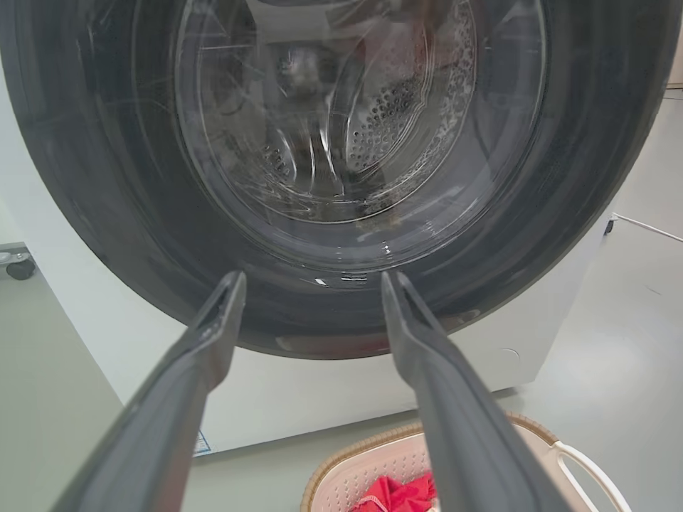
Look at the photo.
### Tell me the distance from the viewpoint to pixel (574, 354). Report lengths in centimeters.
74.3

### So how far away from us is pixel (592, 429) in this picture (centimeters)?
60.0

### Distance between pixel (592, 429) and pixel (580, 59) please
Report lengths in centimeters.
59.6

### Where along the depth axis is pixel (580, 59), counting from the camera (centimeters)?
29.5

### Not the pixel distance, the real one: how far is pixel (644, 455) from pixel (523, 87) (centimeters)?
63.0

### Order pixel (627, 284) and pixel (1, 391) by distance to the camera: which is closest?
pixel (1, 391)

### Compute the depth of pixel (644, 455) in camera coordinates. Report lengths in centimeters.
56.8

